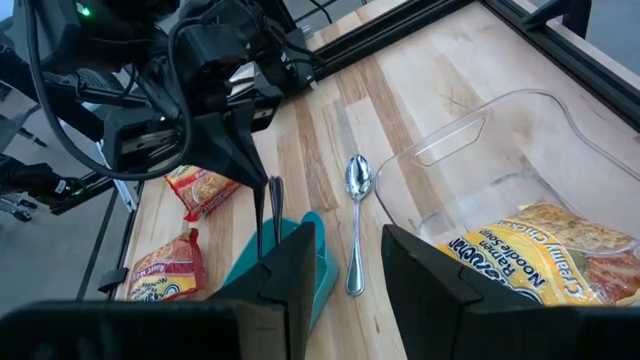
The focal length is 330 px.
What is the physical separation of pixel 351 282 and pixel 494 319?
328 millimetres

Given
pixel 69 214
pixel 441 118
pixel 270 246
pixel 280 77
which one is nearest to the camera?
pixel 270 246

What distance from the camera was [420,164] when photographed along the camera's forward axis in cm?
41.3

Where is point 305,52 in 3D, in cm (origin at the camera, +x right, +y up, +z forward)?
(-2.7, 24.2, 60.9)

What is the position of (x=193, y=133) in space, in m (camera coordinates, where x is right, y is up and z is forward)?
(-0.109, 0.041, 0.279)

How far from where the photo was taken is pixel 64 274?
2.11 m

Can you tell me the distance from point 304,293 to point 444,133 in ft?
1.29

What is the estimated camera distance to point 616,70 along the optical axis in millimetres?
358

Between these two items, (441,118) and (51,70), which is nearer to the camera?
(51,70)

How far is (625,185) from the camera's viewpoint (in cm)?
30.0

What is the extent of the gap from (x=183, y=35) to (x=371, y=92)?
1.095 feet

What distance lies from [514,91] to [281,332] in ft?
1.51

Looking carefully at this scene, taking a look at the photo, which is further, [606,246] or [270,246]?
[270,246]

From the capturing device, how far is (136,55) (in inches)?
11.55

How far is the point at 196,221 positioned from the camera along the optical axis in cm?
54.0

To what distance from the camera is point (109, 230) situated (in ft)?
7.12

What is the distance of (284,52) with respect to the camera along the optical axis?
0.60 metres

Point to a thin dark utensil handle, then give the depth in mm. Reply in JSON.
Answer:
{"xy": [275, 211], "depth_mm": 366}
